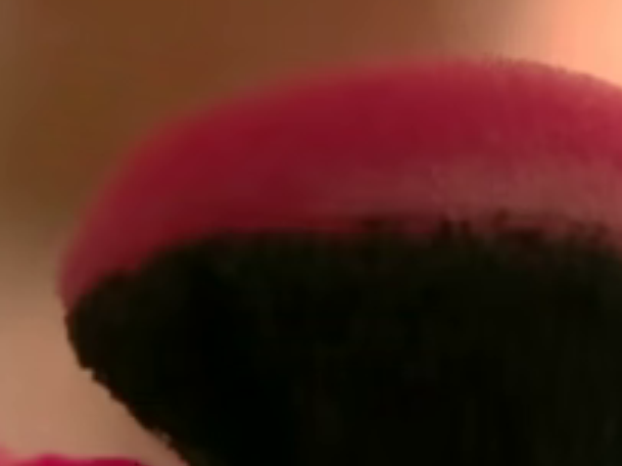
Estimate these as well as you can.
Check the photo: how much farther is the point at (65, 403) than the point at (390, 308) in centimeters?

6.2

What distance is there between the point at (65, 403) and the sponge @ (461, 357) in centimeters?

7.4

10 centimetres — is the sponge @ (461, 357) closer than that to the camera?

Yes

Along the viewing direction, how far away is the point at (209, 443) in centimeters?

6.9

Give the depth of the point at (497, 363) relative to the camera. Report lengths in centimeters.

6.2

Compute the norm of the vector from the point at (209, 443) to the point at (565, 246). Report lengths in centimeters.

2.7

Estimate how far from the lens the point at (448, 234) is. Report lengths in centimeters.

6.1

